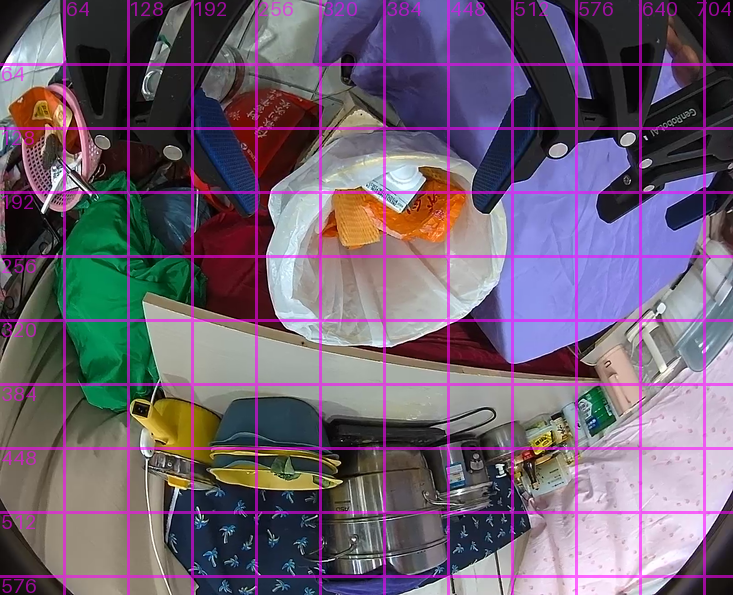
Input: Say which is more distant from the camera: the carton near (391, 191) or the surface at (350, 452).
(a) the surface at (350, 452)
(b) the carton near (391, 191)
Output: (a)
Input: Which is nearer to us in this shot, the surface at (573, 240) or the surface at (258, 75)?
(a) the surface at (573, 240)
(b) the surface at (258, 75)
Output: (a)
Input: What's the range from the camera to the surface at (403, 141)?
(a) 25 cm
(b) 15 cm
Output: (a)
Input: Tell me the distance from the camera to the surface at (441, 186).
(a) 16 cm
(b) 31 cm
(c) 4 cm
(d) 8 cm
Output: (b)
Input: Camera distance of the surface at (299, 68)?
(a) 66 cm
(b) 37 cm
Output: (a)
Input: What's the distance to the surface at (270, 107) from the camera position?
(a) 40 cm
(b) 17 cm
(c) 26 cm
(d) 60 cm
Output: (d)
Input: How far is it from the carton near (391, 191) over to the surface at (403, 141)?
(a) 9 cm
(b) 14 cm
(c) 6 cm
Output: (c)
